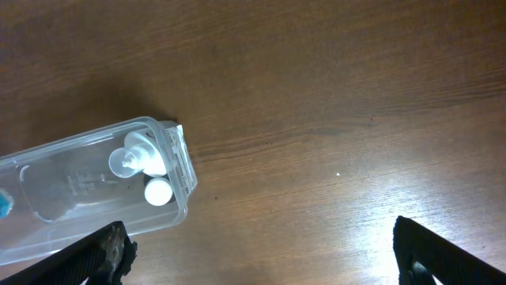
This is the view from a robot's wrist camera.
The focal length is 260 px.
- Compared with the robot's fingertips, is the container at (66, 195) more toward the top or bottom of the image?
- top
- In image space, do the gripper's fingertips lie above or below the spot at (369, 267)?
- above
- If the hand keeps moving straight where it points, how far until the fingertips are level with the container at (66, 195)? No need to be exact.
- 27 cm
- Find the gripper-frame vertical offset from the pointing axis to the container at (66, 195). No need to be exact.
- down 18 cm
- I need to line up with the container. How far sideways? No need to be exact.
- left 31 cm
